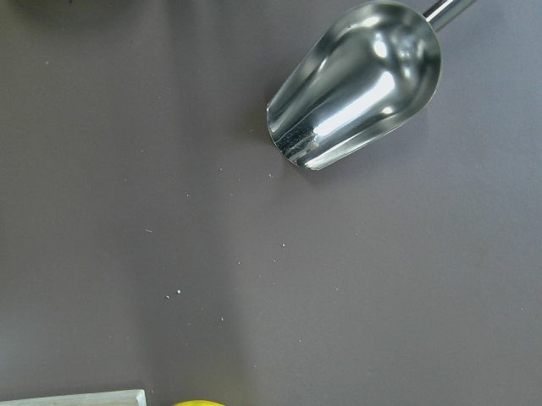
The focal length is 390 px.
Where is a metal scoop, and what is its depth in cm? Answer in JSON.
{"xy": [369, 74], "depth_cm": 31.7}
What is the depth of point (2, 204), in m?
0.35
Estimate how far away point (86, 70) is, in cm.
34.7
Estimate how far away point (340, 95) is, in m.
0.32
